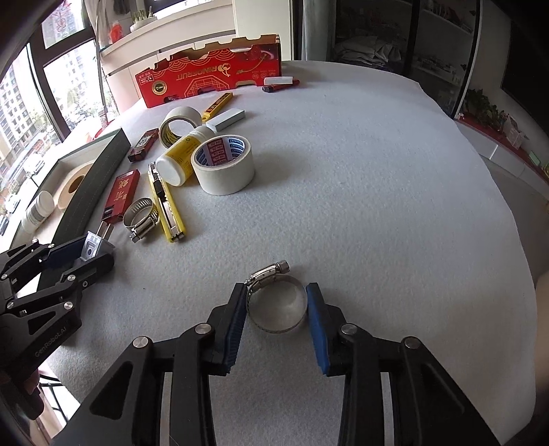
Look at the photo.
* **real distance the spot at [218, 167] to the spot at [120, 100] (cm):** 178.2
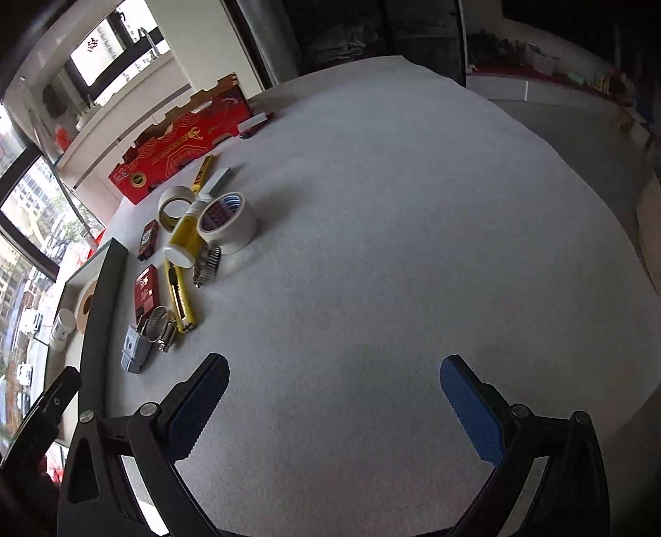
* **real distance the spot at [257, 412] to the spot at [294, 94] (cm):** 52.6
